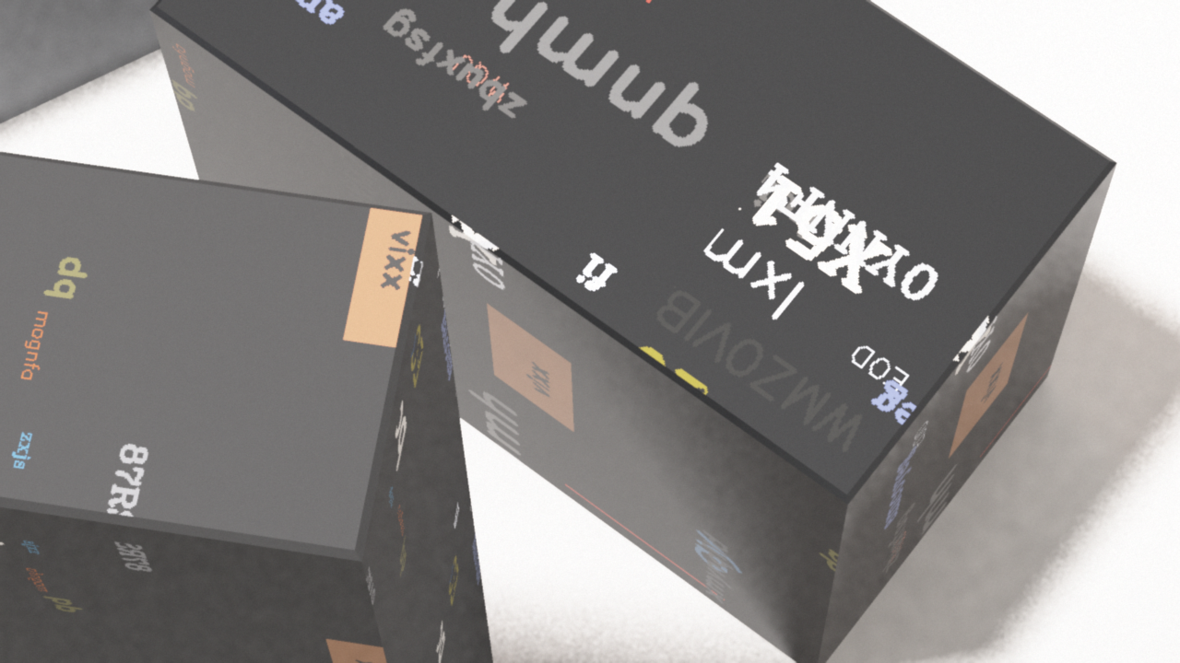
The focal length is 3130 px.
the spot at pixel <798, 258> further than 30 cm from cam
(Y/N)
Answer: Y
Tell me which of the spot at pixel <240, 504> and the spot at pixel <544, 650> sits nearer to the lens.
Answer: the spot at pixel <240, 504>
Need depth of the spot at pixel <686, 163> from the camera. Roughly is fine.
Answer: 43 cm
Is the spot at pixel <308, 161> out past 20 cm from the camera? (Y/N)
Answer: Y
